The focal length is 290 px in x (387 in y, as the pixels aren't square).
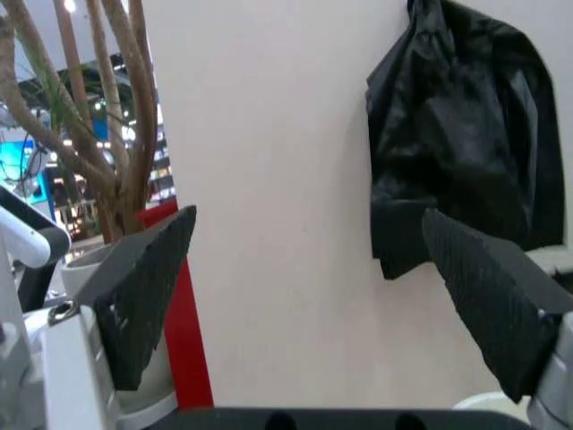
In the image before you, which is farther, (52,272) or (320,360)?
(52,272)

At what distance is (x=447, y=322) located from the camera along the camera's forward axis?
2.137ft

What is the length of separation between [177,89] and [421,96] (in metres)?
0.496

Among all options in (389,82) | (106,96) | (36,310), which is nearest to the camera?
(389,82)

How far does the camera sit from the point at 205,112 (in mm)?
623

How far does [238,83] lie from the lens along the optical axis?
61.2 centimetres

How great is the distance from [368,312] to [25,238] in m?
1.680

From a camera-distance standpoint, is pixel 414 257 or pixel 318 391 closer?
pixel 414 257

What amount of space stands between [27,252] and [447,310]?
1844 millimetres

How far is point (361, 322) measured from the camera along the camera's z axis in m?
0.662

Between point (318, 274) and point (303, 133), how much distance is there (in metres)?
0.236

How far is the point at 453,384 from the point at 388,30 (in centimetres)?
60.8

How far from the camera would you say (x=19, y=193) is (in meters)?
1.669

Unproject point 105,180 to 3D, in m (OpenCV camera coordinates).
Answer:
(-0.600, -0.096, 0.965)

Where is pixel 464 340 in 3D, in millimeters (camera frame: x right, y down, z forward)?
(407, 207, 653)

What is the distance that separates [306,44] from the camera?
0.594m

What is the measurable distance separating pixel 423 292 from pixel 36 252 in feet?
5.802

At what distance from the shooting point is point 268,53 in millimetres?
600

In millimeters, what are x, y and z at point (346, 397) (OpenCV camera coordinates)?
(146, 316, 685)

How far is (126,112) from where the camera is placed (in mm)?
1004

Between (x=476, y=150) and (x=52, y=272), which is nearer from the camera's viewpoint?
(x=476, y=150)

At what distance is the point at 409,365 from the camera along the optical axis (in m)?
0.669

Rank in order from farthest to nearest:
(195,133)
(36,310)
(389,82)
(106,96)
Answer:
(36,310)
(106,96)
(195,133)
(389,82)
